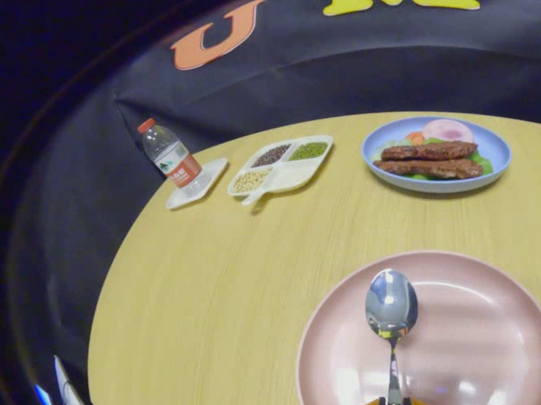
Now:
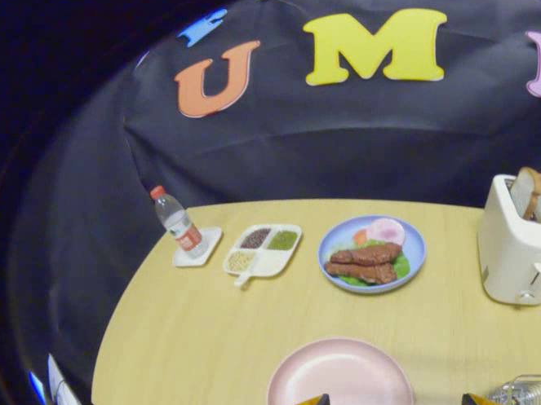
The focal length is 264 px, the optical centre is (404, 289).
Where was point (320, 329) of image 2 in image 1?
[379, 245]
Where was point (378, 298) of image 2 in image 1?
[459, 200]
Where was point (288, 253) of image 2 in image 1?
[317, 160]
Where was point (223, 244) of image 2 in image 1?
[228, 171]
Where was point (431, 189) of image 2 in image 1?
[480, 106]
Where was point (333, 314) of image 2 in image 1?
[397, 224]
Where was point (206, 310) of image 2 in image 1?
[204, 248]
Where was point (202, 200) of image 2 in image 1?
[204, 144]
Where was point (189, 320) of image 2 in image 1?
[181, 267]
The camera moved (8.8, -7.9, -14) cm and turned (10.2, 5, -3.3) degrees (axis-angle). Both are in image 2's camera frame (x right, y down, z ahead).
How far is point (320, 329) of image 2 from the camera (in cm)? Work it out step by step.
Match in image 1: (379, 245)
Lens distortion: too large to triangulate
Depth by eye ~ 40.0 cm
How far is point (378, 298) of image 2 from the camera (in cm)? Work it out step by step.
Match in image 1: (459, 200)
Lens distortion: too large to triangulate
Depth by eye ~ 44.4 cm
